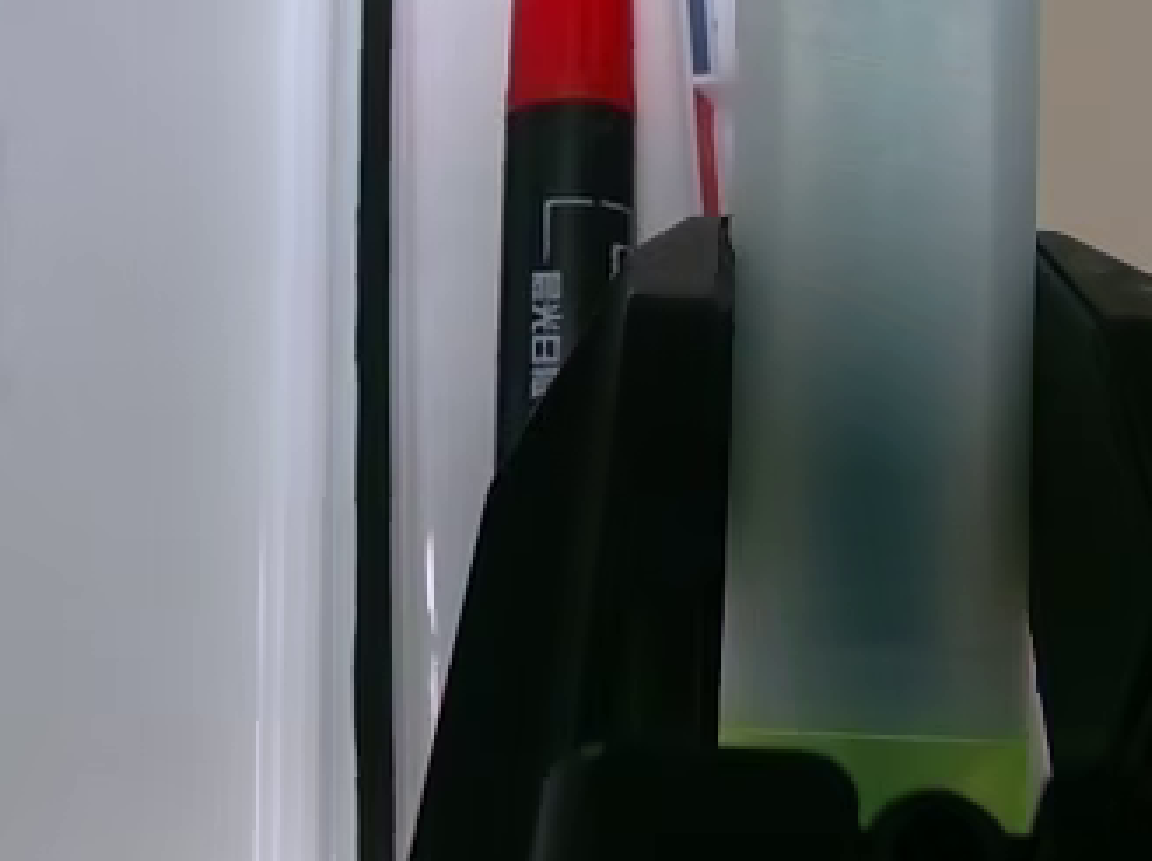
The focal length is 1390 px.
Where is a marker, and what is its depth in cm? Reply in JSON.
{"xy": [568, 148], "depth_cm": 18.3}
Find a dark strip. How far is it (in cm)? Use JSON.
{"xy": [372, 208], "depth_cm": 19.4}
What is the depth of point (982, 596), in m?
0.10
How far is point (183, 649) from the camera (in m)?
0.16
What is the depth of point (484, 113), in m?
0.20
